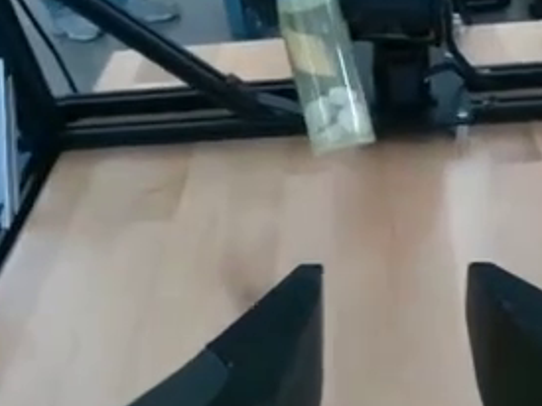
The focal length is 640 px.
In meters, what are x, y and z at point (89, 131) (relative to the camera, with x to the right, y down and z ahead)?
(-0.179, -0.073, 0.664)

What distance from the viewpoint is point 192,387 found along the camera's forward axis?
0.217 feet

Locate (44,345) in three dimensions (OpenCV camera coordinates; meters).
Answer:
(-0.165, 0.105, 0.498)

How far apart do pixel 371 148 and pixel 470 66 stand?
0.420ft

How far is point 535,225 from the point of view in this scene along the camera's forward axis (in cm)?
49.7

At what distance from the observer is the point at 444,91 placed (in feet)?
1.960

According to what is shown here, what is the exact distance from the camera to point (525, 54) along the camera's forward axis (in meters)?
0.659

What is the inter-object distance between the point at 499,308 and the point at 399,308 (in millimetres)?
383

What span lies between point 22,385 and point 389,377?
10.15 inches

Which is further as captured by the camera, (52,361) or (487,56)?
(487,56)

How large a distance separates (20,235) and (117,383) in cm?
20.0

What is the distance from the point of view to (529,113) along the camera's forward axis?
587 mm

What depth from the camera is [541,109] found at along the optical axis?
58.2 centimetres

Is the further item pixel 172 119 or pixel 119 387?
pixel 172 119

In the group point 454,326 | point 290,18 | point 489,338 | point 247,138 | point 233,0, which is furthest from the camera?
point 233,0

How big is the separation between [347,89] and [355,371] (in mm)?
264

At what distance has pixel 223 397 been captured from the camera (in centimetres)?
6.4

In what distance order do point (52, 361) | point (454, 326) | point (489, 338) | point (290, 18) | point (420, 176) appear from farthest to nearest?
1. point (420, 176)
2. point (52, 361)
3. point (454, 326)
4. point (290, 18)
5. point (489, 338)

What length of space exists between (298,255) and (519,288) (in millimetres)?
428

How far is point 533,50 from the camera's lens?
66.3cm

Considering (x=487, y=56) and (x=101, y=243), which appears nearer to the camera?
(x=101, y=243)

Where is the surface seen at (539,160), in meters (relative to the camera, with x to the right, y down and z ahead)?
(0.243, -0.038, 0.551)

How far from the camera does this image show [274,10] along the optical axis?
0.728 feet
